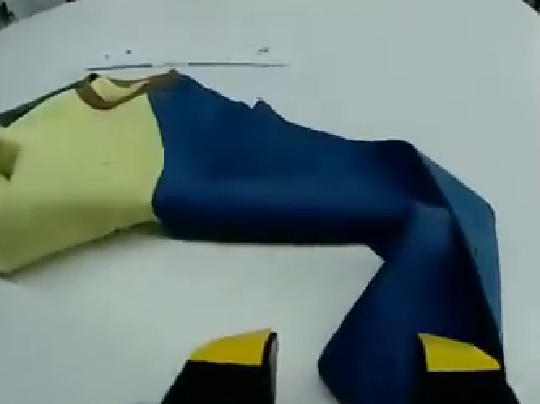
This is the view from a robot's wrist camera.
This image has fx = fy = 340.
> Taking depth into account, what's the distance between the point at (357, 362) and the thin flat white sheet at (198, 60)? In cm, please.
34.9 cm
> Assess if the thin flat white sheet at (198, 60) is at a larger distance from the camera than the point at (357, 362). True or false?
true
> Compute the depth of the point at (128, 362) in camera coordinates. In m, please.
0.147 m
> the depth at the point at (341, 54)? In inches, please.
13.4 in
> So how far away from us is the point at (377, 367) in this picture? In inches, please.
4.9 in
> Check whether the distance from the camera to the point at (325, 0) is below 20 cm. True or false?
false
